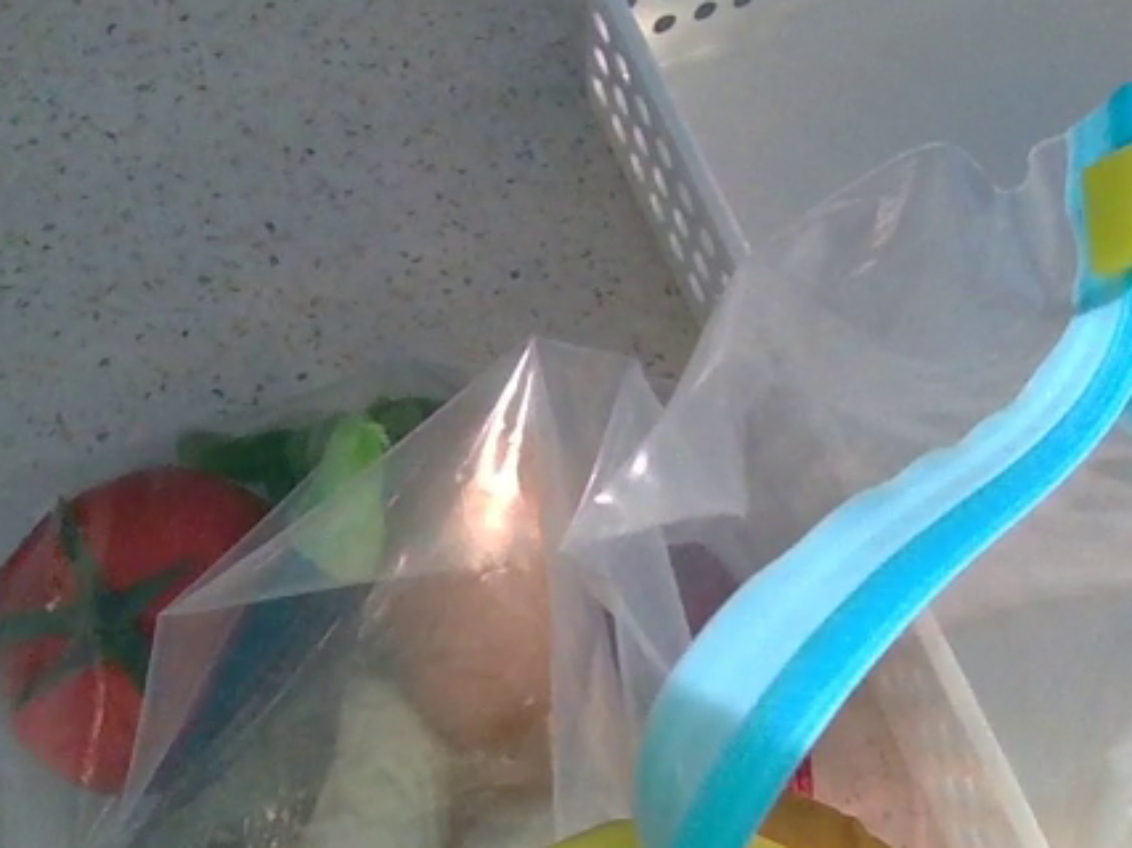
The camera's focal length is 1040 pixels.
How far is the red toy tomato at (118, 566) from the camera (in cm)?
28.7
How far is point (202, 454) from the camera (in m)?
0.310
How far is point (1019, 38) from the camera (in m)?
0.372
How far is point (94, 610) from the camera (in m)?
0.290
